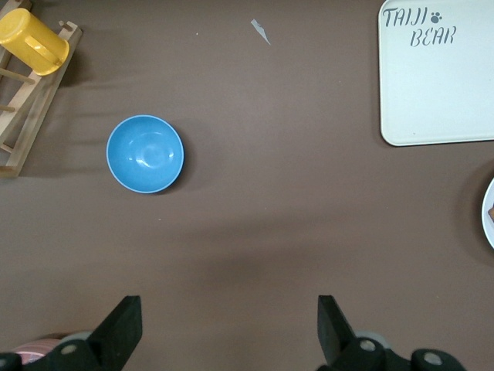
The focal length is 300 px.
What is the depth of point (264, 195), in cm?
56.8
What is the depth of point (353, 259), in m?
0.578
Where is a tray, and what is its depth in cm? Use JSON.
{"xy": [436, 44], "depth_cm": 54.0}
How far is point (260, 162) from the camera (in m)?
0.562
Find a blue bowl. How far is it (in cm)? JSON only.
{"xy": [144, 148], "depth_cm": 54.9}
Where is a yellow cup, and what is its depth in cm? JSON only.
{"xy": [26, 38], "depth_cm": 44.6}
